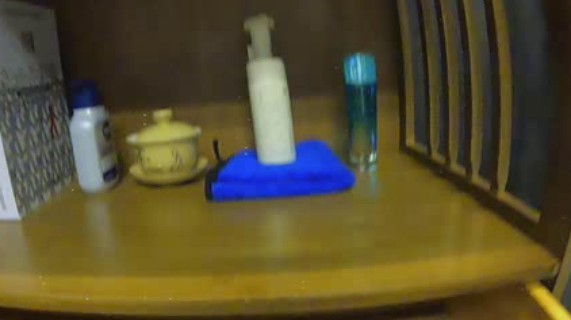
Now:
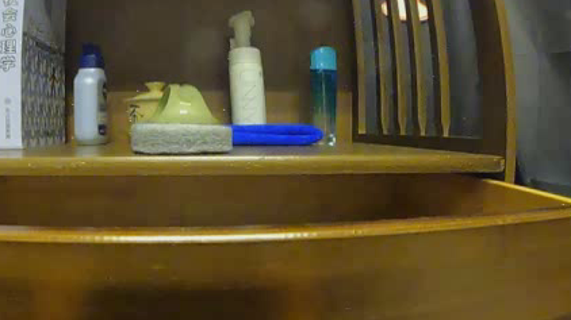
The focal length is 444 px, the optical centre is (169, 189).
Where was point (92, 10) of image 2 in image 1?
[91, 18]
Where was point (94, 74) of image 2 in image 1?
[91, 116]
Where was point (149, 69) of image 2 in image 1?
[158, 88]
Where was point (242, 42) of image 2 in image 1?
[262, 52]
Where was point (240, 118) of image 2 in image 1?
[263, 147]
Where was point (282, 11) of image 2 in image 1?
out of view
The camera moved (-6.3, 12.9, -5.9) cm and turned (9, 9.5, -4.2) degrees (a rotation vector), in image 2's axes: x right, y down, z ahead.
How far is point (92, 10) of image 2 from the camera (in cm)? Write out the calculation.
Same point in image 1: (91, 18)
Lens distortion: too large to triangulate
Depth ≈ 60.6 cm
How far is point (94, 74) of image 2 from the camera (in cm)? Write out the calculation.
Same point in image 1: (91, 116)
Lens distortion: too large to triangulate
Depth ≈ 49.6 cm
